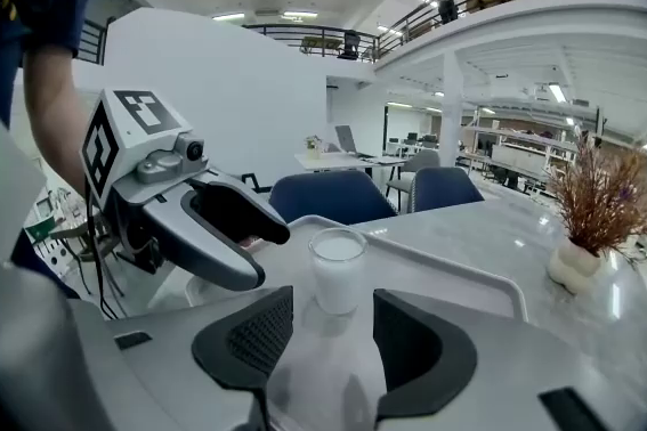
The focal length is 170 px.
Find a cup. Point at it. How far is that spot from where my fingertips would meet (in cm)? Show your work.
Where the fingertips would meet: pixel (321, 285), depth ≈ 10.7 cm
Cup: pixel (337, 268), depth ≈ 14.7 cm
Forward = object depth - fingertip depth = 14.7 - 10.7 = 4.0 cm
Right of the fingertips ≈ 1.1 cm
Down from the fingertips ≈ 0.4 cm
Straight-line distance = sqrt(forward^2 + right^2 + down^2) = sqrt(4.0^2 + 1.1^2 + 0.4^2) = 4.2 cm
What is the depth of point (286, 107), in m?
2.38
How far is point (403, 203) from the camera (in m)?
2.17
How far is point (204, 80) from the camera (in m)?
1.74
